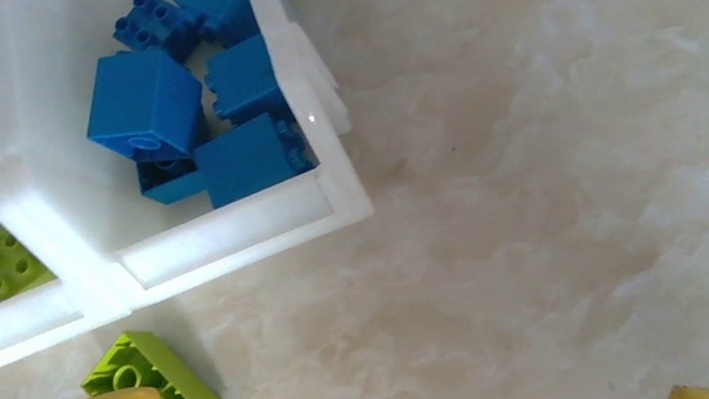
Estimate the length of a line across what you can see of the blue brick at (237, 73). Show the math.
Physical size ≈ 3.4 cm
Edge pixels: (229, 50), (254, 116)
Apparent size = sqrt((254 - 229)^2 + (116 - 50)^2) = 71 px
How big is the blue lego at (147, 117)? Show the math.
Physical size ≈ 4.9 cm
Edge pixels: (144, 52), (149, 160)
Apparent size = sqrt((149 - 144)^2 + (160 - 52)^2) = 108 px
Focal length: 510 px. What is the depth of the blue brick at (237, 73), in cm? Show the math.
Depth = focal length * physical size / apparent size = 510 * 3.4 / 71 = 24.4 cm
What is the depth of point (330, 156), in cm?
19.6
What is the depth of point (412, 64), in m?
0.26
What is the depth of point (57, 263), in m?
0.20
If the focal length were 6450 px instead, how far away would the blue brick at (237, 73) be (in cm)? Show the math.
Depth = focal length * physical size / apparent size = 6450 * 3.4 / 71 = 308.9 cm
